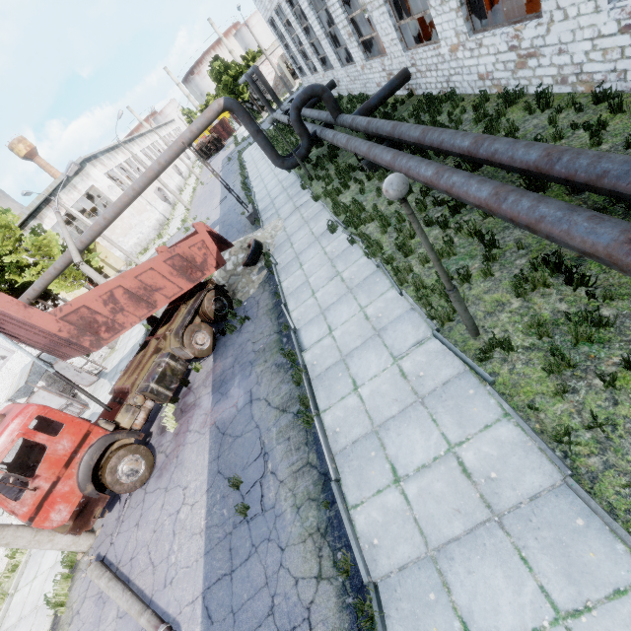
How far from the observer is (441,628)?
12.4 feet

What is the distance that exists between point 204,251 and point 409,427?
378 inches

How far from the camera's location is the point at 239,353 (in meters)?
10.5

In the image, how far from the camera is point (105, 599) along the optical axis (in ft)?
24.3

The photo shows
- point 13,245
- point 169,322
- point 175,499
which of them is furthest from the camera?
point 13,245

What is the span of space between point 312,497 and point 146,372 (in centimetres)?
720

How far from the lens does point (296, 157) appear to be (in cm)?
1578

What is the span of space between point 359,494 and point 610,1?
421 inches

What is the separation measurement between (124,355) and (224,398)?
38.8 ft

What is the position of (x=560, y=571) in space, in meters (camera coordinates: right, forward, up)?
(2.71, 3.50, -2.84)

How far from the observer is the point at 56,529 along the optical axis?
26.0ft

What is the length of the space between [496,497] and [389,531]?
162 centimetres

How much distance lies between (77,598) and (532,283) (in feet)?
41.9

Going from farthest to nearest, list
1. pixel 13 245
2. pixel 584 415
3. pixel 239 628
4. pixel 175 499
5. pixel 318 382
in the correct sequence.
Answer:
pixel 13 245 → pixel 175 499 → pixel 318 382 → pixel 239 628 → pixel 584 415

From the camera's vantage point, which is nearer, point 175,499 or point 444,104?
point 175,499

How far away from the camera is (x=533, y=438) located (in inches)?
167

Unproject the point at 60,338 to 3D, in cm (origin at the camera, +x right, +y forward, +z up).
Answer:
(-677, 838, -62)

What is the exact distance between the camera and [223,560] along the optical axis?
20.2 ft

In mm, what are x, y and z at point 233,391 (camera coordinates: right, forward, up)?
(-2440, 9352, -2265)

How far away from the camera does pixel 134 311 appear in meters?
9.55

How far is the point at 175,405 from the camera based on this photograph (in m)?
10.9

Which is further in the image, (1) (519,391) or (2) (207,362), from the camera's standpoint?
(2) (207,362)
